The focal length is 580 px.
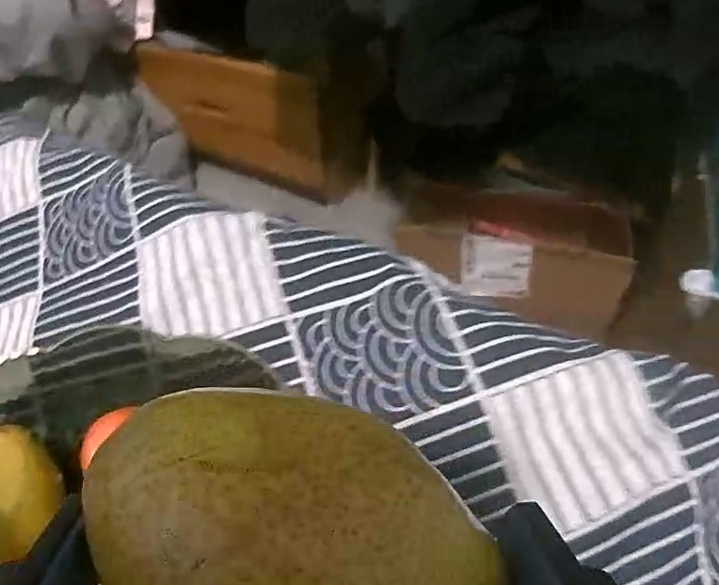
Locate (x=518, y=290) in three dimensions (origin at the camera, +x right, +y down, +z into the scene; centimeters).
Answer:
(17.6, -0.4, 63.0)

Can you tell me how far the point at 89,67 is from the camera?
0.739 metres

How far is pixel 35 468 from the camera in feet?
0.684

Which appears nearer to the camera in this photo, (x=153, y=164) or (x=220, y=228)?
(x=220, y=228)

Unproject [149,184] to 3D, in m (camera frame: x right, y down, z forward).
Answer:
(-0.125, -0.068, 0.332)

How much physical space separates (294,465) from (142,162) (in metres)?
0.821

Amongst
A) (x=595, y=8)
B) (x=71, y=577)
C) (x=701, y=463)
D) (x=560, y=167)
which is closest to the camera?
(x=71, y=577)

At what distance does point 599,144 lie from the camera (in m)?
0.586

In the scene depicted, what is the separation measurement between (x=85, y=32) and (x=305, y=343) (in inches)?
23.98

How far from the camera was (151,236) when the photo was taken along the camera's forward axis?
31.5cm

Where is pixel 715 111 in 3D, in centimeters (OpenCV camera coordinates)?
(32.0, -16.8, 43.3)

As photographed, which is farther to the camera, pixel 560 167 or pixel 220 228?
pixel 560 167

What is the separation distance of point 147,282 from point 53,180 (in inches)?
5.28

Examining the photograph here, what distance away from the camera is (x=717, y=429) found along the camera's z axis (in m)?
0.232

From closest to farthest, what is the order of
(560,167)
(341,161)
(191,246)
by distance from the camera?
1. (191,246)
2. (560,167)
3. (341,161)

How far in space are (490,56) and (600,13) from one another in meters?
0.123

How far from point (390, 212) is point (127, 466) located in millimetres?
776

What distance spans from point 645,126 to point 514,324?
354mm

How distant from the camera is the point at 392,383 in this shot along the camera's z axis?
0.261 m

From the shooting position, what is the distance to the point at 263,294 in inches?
11.51

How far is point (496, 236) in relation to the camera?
2.076 feet

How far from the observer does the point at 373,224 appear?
2.732ft

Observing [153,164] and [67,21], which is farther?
[153,164]
